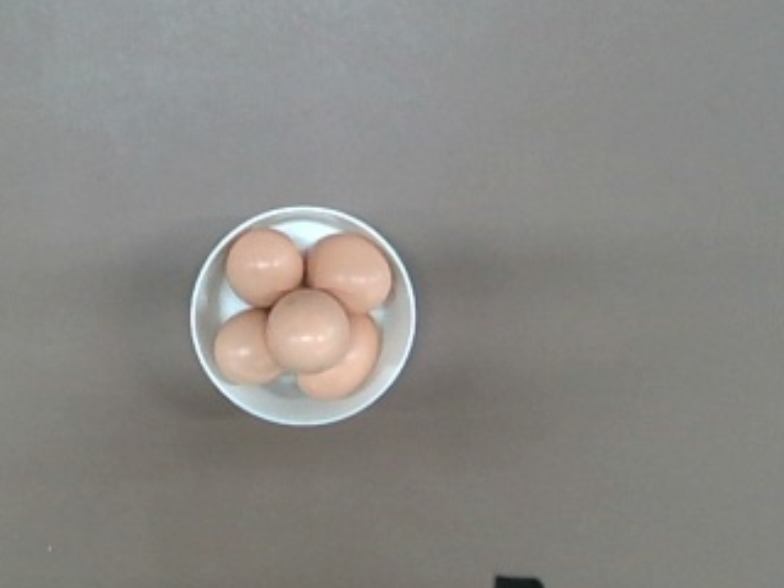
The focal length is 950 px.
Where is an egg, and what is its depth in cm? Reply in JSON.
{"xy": [308, 323], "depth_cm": 48.6}
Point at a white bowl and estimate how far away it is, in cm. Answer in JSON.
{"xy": [282, 401], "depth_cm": 52.6}
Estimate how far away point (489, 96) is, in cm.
53.3
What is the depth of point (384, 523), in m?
0.57
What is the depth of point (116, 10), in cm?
52.4
